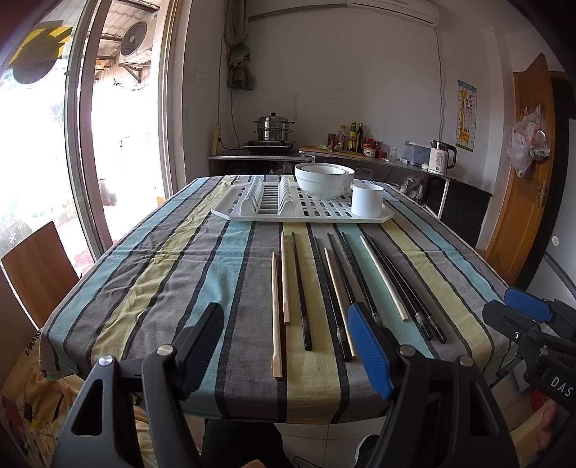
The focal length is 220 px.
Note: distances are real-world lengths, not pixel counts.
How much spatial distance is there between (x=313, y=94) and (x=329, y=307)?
184.4 centimetres

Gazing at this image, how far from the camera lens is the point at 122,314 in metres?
0.20

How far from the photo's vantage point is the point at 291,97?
154.1cm

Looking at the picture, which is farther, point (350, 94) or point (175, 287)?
point (350, 94)

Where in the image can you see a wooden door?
(522, 180)

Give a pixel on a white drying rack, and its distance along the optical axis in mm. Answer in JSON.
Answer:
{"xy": [252, 212], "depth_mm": 427}

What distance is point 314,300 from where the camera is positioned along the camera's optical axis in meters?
0.24

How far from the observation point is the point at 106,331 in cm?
17.1

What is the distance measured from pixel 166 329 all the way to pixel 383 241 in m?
0.36

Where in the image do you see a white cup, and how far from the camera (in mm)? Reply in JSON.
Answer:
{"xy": [366, 200], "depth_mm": 419}

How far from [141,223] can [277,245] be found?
0.32 m

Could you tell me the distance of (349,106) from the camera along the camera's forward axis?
148.8 cm

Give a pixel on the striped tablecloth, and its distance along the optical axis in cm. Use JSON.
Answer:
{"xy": [180, 274], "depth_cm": 27.5}

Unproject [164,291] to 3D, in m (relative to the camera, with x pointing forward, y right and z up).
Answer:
(0.242, -0.149, -0.055)

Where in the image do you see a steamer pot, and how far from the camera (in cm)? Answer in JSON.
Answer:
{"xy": [274, 126], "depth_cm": 141.7}

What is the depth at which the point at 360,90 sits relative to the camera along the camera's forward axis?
1401mm

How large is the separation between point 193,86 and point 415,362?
156.6 centimetres

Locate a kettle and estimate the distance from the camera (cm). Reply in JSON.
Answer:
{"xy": [441, 157], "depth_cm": 114.3}

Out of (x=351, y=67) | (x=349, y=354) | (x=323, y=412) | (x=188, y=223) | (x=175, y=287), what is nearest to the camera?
(x=323, y=412)

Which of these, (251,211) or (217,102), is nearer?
(251,211)

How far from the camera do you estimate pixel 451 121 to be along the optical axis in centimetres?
130.2

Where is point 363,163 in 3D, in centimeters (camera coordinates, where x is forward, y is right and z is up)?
(161.6, 63.1, 67.7)

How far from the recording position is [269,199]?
1.724 ft
